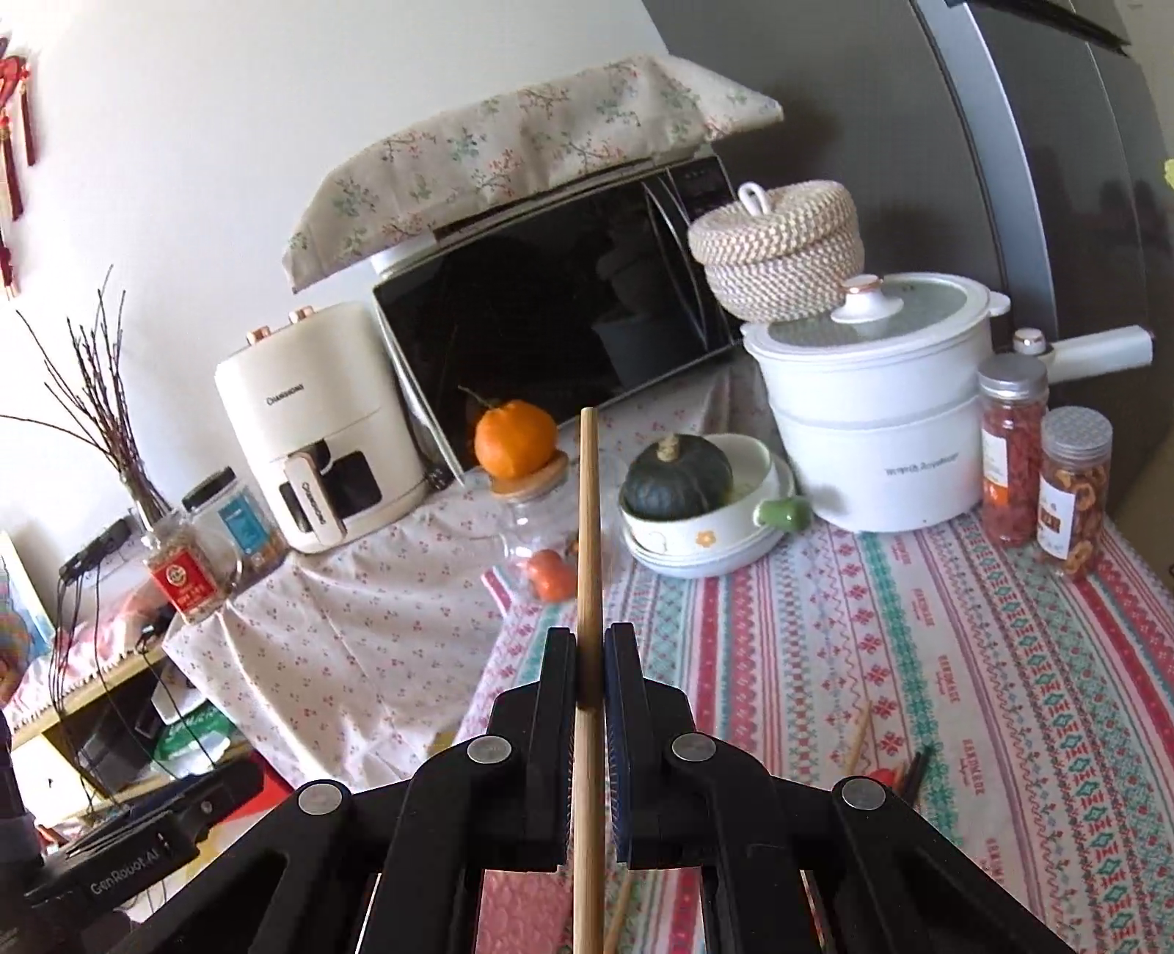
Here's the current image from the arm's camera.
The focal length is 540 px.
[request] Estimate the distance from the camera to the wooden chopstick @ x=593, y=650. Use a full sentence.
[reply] The camera is separated from the wooden chopstick @ x=593, y=650 by 4.8 in.
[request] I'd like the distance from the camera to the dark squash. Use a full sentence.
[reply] The dark squash appears at a camera distance of 18.7 in.
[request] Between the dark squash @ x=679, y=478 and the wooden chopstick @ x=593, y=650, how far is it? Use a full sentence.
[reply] Taking depth into account, the wooden chopstick @ x=593, y=650 and the dark squash @ x=679, y=478 are 14.3 in apart.
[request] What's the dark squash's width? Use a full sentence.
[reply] The physical width of the dark squash comes out to 3.9 in.
